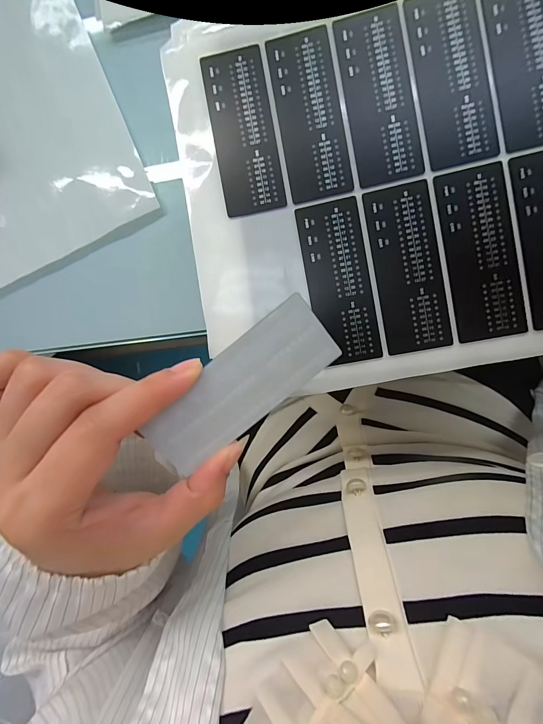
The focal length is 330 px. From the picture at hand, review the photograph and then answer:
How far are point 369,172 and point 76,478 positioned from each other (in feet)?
0.684

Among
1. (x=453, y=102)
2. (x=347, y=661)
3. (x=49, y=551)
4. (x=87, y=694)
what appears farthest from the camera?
(x=87, y=694)

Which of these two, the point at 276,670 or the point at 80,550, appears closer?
the point at 80,550

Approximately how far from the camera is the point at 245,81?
19.5cm

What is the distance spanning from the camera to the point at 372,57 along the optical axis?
187 mm

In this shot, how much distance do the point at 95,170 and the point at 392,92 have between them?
0.222 meters

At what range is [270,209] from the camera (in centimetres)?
19.8

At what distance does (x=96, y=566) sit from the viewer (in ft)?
0.487

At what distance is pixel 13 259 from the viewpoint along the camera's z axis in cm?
28.5

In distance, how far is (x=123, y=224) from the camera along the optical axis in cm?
26.5

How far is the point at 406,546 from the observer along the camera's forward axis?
197 mm

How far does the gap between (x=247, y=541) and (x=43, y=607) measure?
0.441 ft

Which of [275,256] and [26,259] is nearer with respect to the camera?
[275,256]

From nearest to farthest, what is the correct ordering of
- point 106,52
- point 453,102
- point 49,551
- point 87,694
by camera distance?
1. point 49,551
2. point 453,102
3. point 87,694
4. point 106,52

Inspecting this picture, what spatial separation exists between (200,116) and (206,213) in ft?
0.184

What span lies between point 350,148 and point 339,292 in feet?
0.268

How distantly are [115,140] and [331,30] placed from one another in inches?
6.92

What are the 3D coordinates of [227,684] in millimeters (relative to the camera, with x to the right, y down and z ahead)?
(-23, 169, 175)

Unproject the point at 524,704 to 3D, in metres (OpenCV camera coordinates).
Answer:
(0.103, 0.140, 0.137)

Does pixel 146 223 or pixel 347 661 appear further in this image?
pixel 146 223

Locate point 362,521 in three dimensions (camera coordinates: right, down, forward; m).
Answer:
(0.059, 0.102, 0.215)

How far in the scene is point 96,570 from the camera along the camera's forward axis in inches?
5.87

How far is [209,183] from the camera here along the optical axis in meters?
0.198
